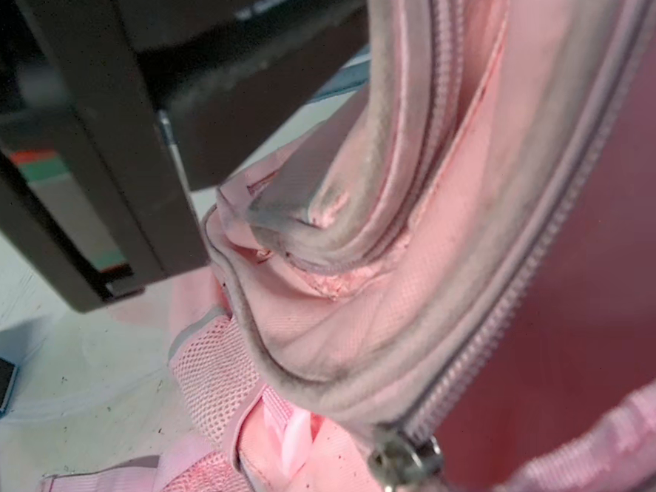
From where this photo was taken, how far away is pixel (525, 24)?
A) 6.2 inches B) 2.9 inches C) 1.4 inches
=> B) 2.9 inches
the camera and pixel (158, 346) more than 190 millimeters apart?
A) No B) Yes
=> B) Yes
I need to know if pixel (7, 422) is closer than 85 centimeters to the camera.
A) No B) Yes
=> B) Yes
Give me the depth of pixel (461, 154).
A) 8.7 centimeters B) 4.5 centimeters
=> A) 8.7 centimeters
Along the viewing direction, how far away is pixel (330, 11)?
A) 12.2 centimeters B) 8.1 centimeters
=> B) 8.1 centimeters
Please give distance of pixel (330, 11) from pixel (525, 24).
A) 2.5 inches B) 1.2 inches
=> B) 1.2 inches
